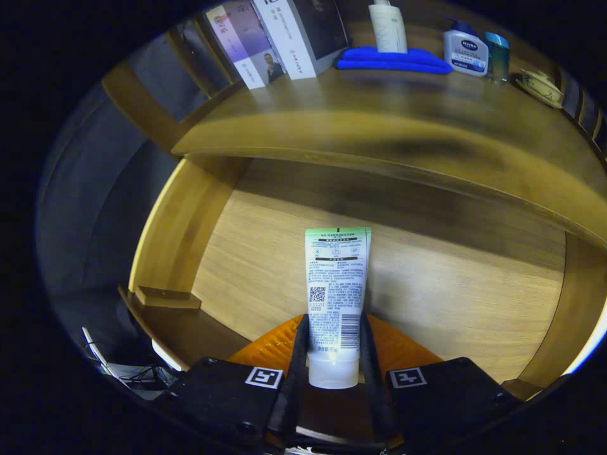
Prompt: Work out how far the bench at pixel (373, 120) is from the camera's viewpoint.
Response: 12.0 cm

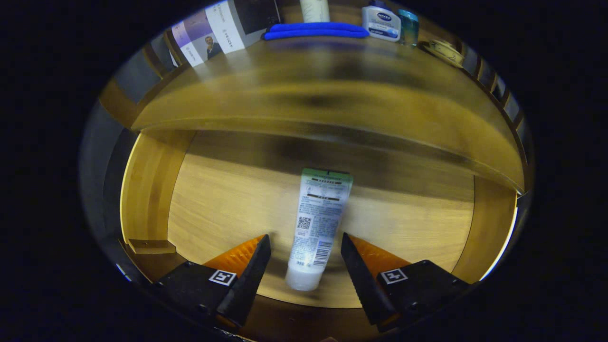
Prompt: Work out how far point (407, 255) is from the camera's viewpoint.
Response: 13.6 cm

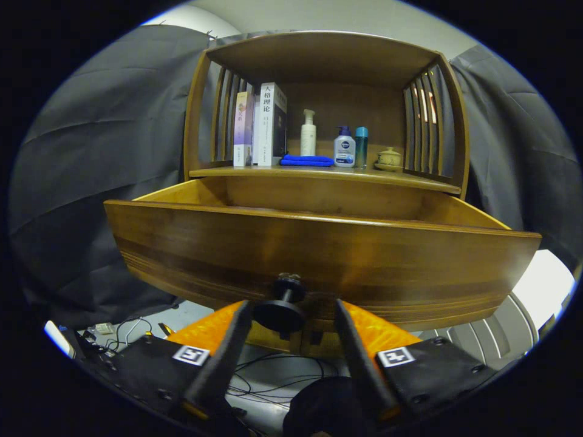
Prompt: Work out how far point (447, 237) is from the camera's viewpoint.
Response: 11.2 cm

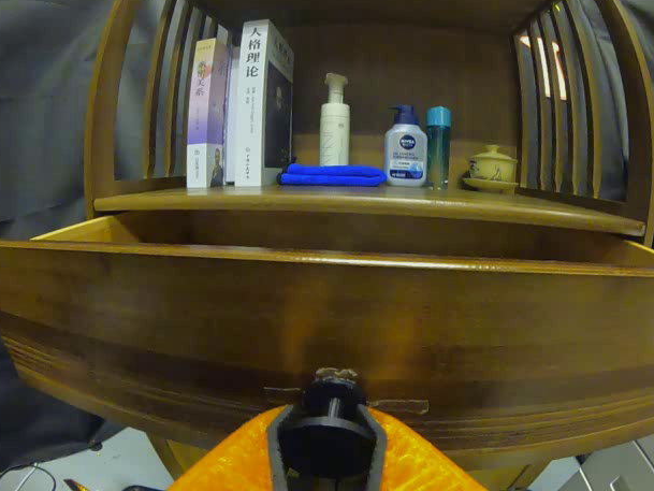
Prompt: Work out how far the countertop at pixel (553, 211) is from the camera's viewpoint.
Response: 24.5 cm

